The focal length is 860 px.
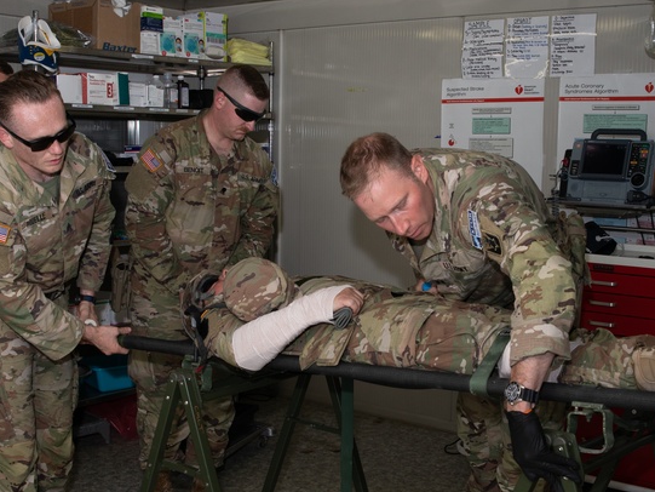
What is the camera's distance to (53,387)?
3049 millimetres

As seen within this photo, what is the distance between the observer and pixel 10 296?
273 centimetres

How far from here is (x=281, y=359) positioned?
245 centimetres

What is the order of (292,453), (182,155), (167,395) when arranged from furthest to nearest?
(292,453) > (182,155) > (167,395)

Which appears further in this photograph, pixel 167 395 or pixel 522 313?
pixel 167 395

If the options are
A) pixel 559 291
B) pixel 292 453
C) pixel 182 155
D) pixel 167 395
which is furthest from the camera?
pixel 292 453

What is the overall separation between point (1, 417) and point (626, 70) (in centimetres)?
308

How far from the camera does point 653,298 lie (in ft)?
11.3

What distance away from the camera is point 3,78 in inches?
143

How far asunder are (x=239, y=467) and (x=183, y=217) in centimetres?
133

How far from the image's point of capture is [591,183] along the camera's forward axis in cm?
386

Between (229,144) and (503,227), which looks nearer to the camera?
(503,227)

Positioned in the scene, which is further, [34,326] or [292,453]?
[292,453]

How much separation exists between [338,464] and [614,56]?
94.7 inches

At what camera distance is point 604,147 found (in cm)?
391

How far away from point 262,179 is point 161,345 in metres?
1.40

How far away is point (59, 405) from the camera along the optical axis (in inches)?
121

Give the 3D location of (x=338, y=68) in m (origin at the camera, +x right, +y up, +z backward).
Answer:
(0.07, 1.04, -5.14)

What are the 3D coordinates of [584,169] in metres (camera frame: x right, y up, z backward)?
(1.19, 0.36, -3.92)

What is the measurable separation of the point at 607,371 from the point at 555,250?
0.34m

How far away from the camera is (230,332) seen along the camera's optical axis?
251 centimetres

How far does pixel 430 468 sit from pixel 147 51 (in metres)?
2.59

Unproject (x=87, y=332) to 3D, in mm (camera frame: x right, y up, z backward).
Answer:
(-781, -287, -2917)
